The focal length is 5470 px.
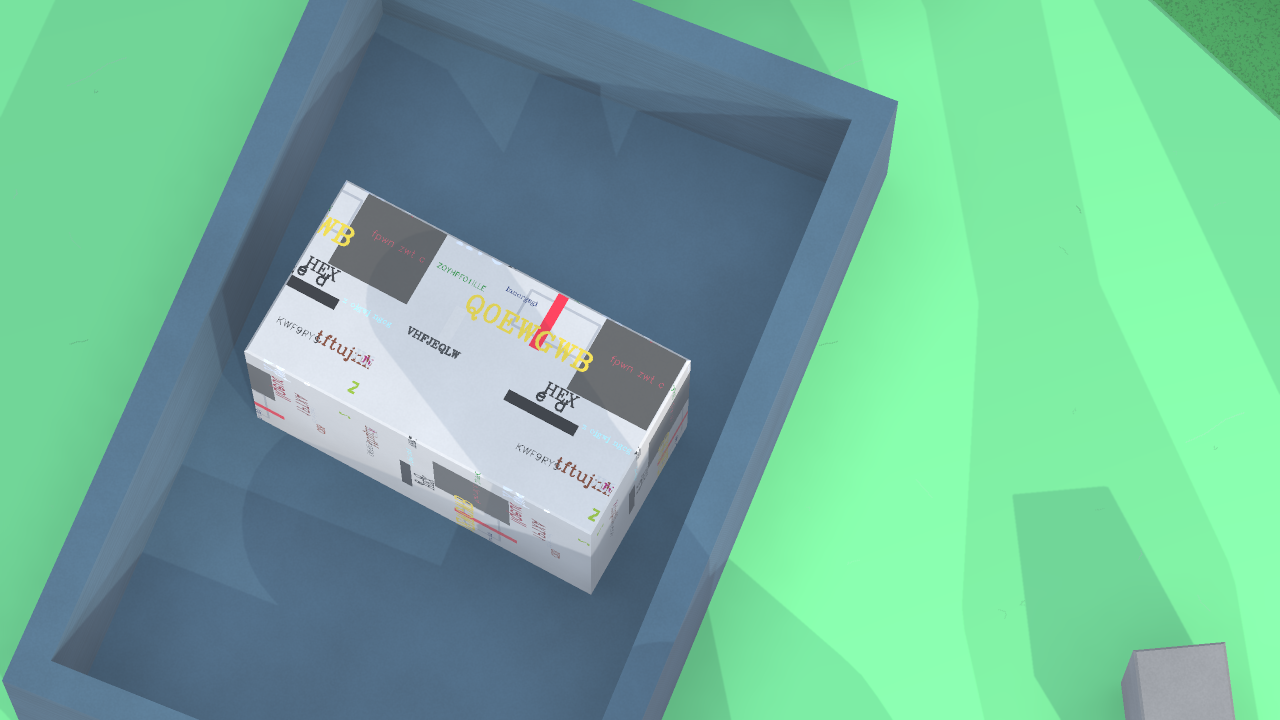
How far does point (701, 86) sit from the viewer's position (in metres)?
1.89

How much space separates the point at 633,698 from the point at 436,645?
0.10m

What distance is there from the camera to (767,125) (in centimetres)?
189.9

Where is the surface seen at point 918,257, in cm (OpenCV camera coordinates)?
(9.8, -3.6, 192.5)

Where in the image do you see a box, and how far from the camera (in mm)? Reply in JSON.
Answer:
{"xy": [468, 386], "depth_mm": 1825}

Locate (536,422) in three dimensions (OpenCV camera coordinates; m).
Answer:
(-0.034, 0.021, 1.821)

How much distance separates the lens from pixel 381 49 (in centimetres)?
194.3

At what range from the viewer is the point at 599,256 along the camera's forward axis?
1.92m

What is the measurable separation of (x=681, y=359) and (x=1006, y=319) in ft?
0.48

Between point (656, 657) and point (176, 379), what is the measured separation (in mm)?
187

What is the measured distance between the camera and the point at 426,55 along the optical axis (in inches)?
76.49

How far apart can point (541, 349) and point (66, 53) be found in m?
0.23

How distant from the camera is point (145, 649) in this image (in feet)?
6.16

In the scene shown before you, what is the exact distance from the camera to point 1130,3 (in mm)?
1954

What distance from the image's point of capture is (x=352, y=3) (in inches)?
74.14

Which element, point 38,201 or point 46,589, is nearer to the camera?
point 46,589
